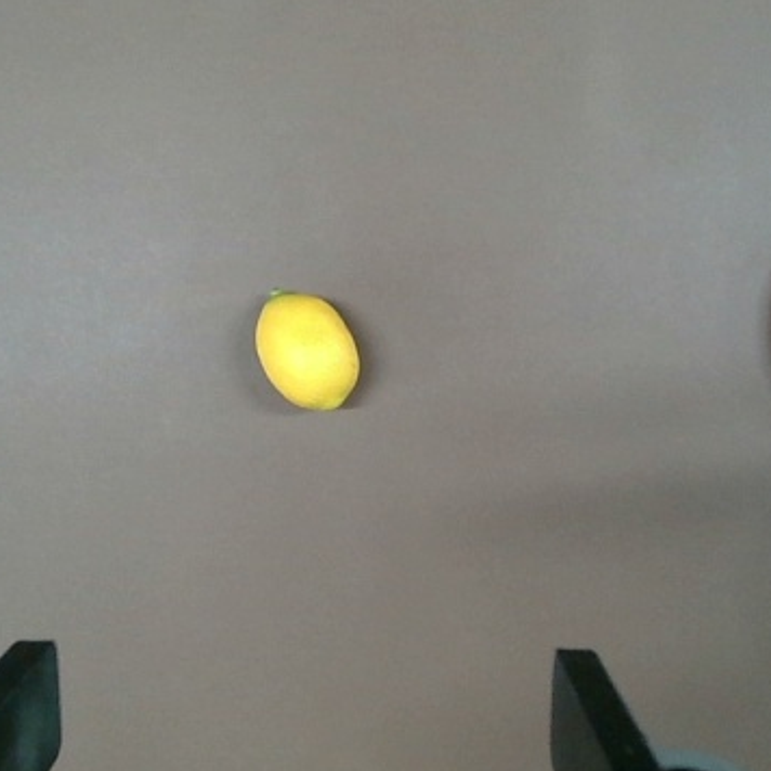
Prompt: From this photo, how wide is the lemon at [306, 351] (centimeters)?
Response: 6.6 centimeters.

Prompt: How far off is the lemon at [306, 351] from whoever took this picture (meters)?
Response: 0.558 meters.

